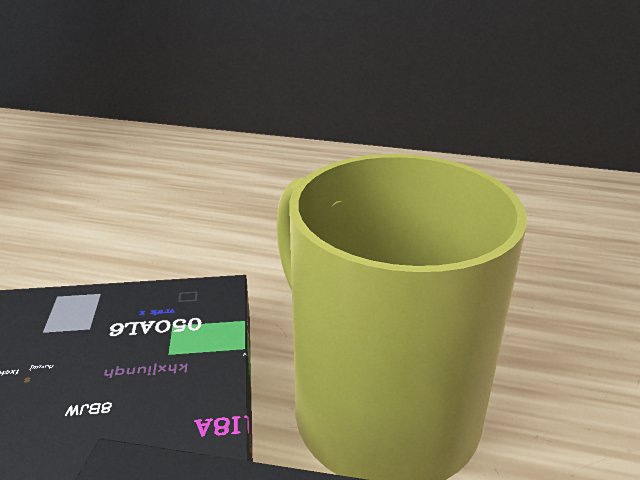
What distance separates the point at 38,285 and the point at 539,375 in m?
0.261

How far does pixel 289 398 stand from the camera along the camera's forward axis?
266 millimetres

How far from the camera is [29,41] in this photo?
0.514 m

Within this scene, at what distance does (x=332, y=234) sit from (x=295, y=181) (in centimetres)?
2.8

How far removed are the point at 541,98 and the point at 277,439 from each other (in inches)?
12.43

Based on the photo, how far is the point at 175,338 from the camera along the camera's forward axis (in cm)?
25.7

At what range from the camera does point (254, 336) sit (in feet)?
0.983

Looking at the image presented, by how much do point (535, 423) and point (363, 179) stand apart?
0.408 ft

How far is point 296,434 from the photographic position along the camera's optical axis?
0.820 ft

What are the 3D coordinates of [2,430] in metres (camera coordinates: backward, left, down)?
(-0.217, 0.112, 0.067)

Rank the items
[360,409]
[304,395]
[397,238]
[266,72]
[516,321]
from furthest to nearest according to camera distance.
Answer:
1. [266,72]
2. [516,321]
3. [397,238]
4. [304,395]
5. [360,409]

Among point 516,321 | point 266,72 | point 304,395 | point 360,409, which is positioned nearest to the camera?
point 360,409

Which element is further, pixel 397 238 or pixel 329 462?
pixel 397 238

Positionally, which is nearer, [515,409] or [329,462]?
[329,462]

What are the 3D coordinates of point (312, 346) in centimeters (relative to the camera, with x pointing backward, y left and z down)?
(-21.0, 0.3, 3.6)

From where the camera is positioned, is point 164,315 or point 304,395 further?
point 164,315

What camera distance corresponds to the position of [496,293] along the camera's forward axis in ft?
0.623

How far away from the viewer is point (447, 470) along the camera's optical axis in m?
0.229

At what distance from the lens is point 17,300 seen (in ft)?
0.914

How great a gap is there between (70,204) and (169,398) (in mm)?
226

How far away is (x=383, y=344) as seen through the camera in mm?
190

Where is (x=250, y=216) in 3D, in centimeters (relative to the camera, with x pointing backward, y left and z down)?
(-39.6, 4.5, -1.5)

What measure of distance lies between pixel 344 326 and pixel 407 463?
64mm
